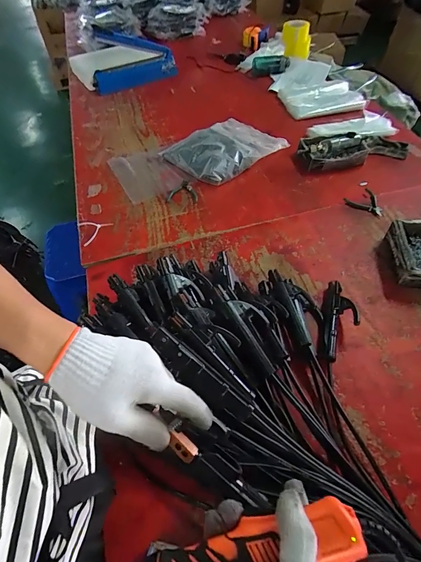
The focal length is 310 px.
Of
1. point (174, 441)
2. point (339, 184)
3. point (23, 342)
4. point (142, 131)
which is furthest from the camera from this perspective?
point (142, 131)

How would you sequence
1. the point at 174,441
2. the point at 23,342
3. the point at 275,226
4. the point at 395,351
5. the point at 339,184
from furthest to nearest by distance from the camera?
the point at 339,184, the point at 275,226, the point at 395,351, the point at 174,441, the point at 23,342

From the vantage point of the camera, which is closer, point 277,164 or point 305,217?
point 305,217

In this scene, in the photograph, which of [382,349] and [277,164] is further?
[277,164]

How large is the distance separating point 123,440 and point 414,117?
1749 millimetres

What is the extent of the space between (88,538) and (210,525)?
0.234m

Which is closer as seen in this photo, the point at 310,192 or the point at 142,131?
the point at 310,192

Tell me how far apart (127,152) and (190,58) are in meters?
0.846

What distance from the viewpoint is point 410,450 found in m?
0.551

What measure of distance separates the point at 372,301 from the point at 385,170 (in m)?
0.544

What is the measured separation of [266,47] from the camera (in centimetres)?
157.6

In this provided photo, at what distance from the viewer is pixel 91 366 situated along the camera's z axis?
291mm

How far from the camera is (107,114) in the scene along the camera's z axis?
4.463 feet

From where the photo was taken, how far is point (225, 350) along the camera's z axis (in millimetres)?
589

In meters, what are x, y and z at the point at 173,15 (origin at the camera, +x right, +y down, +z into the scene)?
(-0.207, -1.494, 1.772)

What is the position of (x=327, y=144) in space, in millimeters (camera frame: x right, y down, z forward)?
(384, -449, 1035)

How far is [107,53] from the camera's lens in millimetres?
1451

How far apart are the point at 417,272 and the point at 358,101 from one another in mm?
898

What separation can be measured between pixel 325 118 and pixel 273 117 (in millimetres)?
271

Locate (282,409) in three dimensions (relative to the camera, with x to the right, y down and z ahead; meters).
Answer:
(0.132, 0.236, 0.579)

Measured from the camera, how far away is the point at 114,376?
293 millimetres

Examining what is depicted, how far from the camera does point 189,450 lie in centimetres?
32.3

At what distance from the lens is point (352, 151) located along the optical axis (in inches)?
40.99
